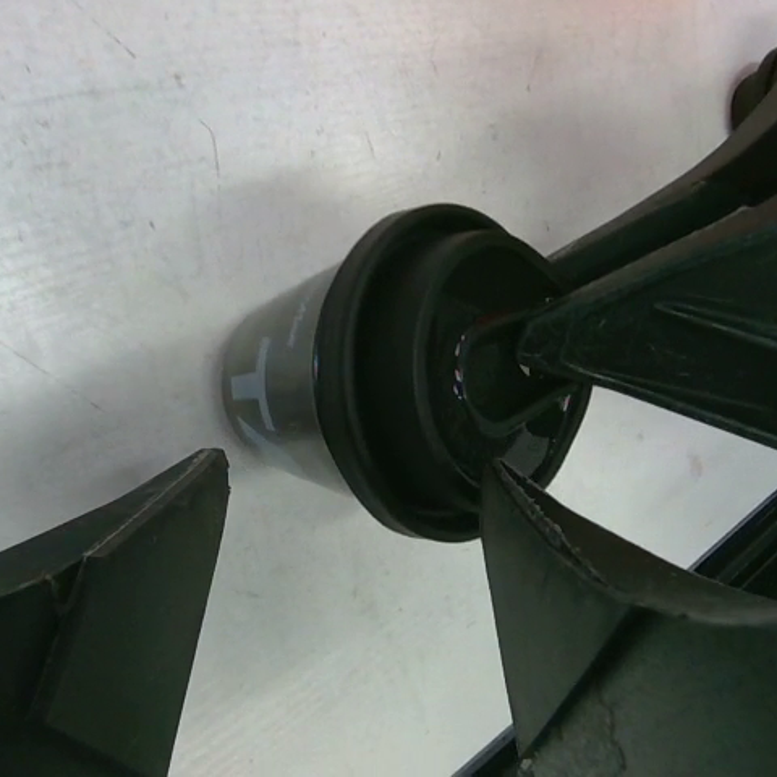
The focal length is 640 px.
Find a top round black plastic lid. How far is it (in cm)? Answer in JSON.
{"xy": [434, 274], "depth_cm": 14.0}
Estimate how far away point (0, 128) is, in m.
0.197
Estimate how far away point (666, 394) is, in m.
0.164
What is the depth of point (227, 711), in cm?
23.7
